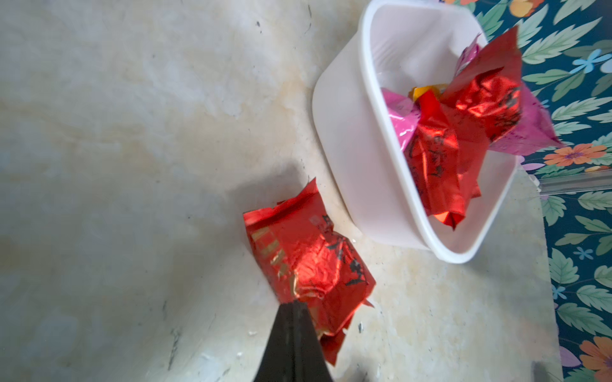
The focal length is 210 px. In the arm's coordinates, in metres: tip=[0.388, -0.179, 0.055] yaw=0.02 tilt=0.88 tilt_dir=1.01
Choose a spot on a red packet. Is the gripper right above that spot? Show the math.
Red packet: pixel (309, 260)
Where the gripper would land: (259, 294)
Error right in the picture ≈ 0.011 m
Error up in the picture ≈ 0.021 m
Picture right, in the arm's axes = (cos(yaw), sin(yaw)) = (cos(0.02), sin(0.02)) = (1.000, 0.020)
Picture up, in the arm's axes = (-sin(yaw), cos(yaw)) = (-0.020, 1.000)
Move = error right × picture right + error up × picture up = 0.011 × (1.000, 0.020) + 0.021 × (-0.020, 1.000) = (0.011, 0.021) m
Goal = tip + move = (0.388, -0.179) + (0.011, 0.021) = (0.399, -0.158) m
Length of the move = √(0.011² + 0.021²) = 0.024 m
Lined up (within 0.02 m)? 0.024 ≥ 0.02, so no
